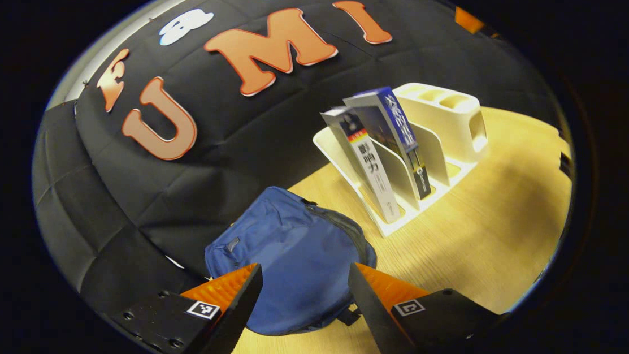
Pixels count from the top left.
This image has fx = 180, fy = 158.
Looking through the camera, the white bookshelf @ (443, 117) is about 28.9 centimeters away.
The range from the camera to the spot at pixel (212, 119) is 49.8 centimeters.
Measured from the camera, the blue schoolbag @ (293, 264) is 28.9 centimeters away.
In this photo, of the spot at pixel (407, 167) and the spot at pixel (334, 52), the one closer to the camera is the spot at pixel (407, 167).
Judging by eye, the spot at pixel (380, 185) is 28.6 centimeters from the camera.
